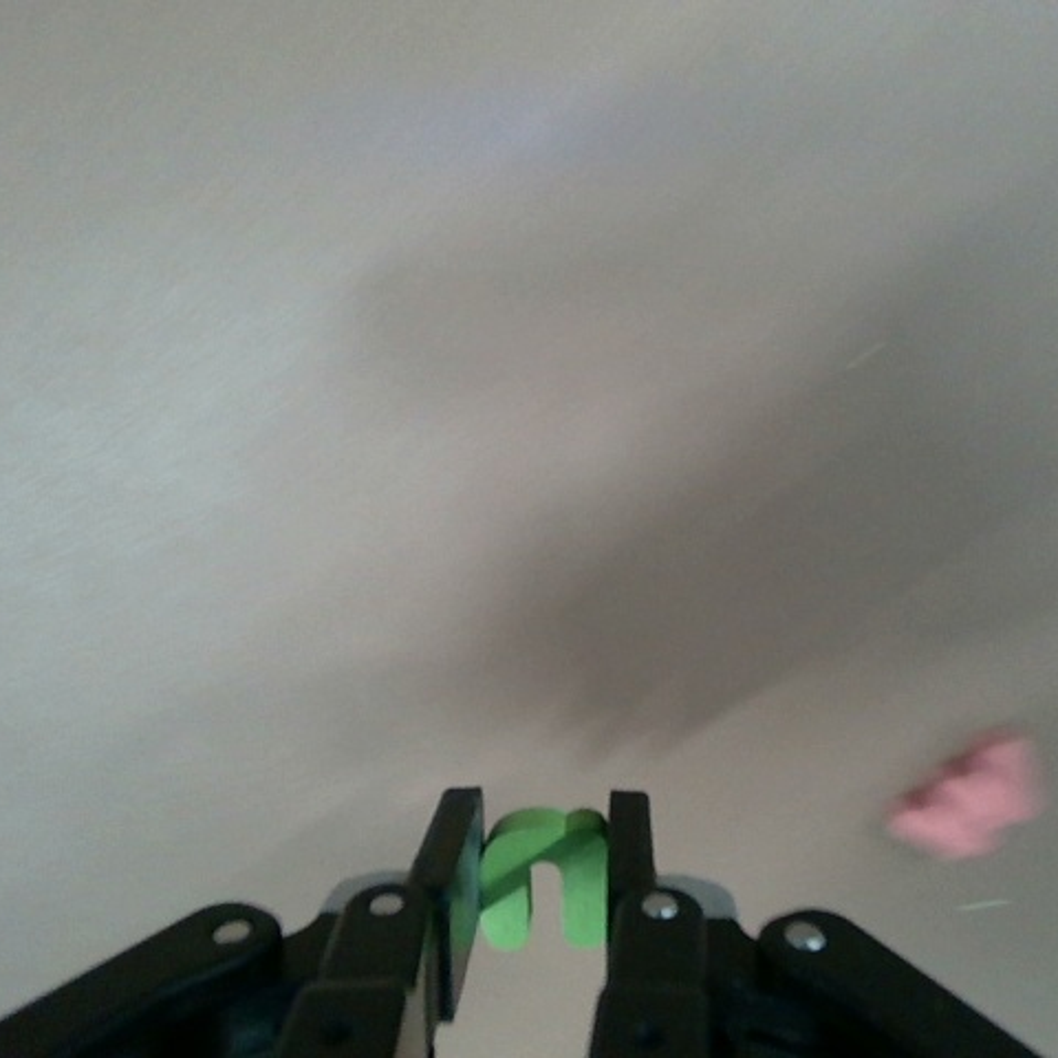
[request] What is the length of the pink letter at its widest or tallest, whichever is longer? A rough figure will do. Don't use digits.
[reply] four centimetres
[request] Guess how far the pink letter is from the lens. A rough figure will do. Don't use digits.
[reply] twenty-two centimetres
